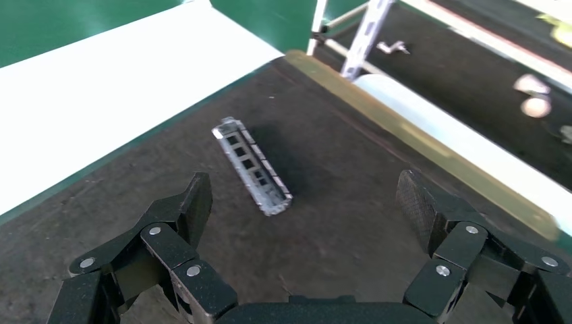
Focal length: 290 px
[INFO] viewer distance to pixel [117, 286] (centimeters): 9
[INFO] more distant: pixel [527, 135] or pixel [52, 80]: pixel [527, 135]
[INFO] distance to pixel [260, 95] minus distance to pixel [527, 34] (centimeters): -32
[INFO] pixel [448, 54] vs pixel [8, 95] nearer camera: pixel [8, 95]
